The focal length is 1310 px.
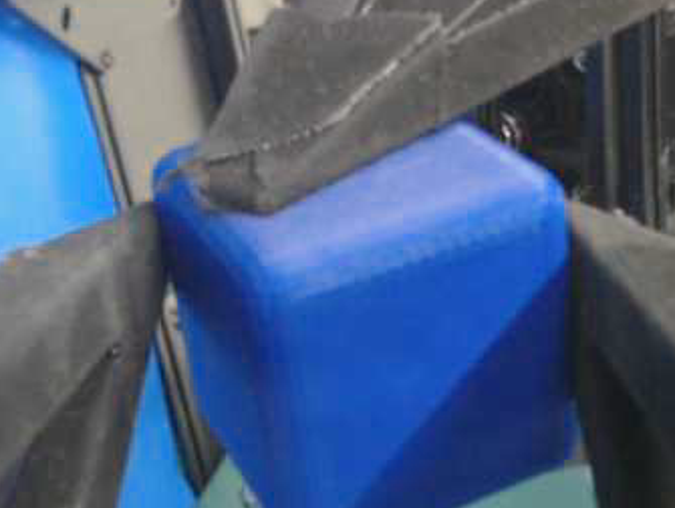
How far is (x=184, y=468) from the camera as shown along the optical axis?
72.5cm

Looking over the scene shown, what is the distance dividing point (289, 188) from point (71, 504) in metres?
0.041

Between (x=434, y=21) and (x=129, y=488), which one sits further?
(x=129, y=488)

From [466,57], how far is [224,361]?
4.5 centimetres

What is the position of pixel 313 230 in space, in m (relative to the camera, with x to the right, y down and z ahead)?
(-0.003, -0.002, 0.138)

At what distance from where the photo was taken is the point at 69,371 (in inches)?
4.55

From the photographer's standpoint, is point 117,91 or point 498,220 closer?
point 498,220

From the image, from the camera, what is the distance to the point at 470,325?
14.4 cm

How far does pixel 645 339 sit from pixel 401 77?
0.143ft

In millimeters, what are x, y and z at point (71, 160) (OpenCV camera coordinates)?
(-125, -44, 617)

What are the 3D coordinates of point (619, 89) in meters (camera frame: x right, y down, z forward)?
(0.048, -0.028, 0.219)

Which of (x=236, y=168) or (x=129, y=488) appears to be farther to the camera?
(x=129, y=488)

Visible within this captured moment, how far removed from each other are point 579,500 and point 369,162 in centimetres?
61.7

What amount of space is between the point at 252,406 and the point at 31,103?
0.467 metres

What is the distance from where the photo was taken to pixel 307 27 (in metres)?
0.158

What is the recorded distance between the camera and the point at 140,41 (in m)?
0.642

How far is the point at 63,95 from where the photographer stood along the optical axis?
60.9 centimetres

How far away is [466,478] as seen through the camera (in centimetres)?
15.2

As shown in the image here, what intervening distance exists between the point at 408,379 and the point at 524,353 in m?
0.014

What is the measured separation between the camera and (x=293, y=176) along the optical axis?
0.469ft

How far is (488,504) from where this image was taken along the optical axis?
0.740m
